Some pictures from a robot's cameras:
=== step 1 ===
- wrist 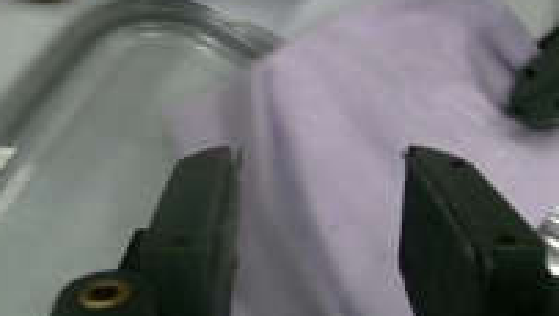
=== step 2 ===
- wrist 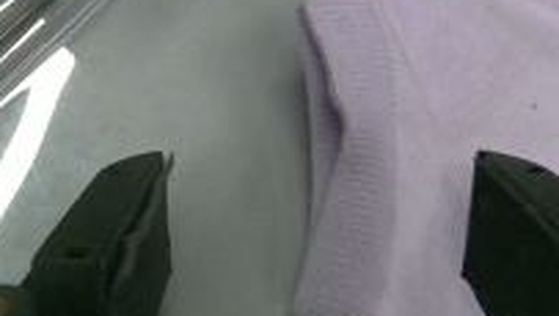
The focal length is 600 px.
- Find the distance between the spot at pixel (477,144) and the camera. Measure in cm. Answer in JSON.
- {"result_cm": 14.7}
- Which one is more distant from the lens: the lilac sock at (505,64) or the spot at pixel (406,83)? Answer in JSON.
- {"result": "lilac sock at (505,64)"}
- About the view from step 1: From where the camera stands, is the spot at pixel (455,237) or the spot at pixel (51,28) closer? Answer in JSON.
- {"result": "spot at pixel (455,237)"}
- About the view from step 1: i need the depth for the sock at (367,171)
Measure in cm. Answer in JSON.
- {"result_cm": 16.0}
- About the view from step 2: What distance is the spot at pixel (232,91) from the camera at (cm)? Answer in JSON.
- {"result_cm": 13.9}
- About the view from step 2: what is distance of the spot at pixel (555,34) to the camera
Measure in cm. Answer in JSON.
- {"result_cm": 17.1}
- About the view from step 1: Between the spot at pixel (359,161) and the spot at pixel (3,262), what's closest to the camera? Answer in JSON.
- {"result": "spot at pixel (3,262)"}
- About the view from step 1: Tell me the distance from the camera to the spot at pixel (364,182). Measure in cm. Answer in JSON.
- {"result_cm": 15.8}
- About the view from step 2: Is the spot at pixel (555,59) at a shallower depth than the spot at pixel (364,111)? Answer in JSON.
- {"result": false}
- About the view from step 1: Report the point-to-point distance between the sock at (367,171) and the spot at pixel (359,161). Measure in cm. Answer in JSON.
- {"result_cm": 0.4}
